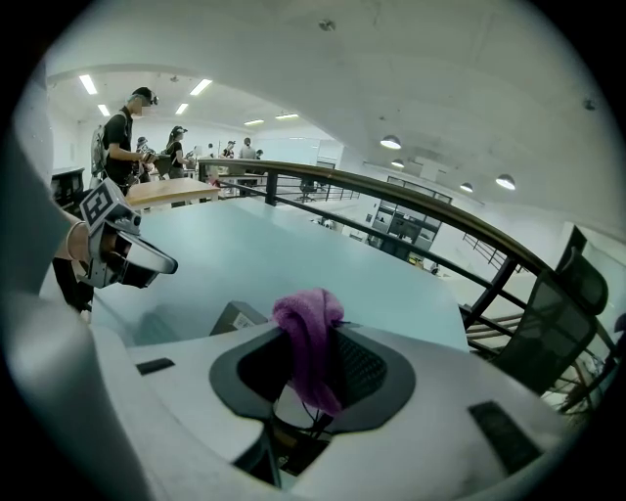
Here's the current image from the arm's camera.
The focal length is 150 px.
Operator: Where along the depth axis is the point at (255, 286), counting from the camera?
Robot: approximately 0.31 m
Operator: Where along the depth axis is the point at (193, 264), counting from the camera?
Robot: approximately 0.31 m
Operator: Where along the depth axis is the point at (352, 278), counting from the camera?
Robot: approximately 0.40 m
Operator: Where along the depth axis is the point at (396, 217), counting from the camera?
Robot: approximately 6.63 m
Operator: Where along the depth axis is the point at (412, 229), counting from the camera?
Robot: approximately 6.39 m
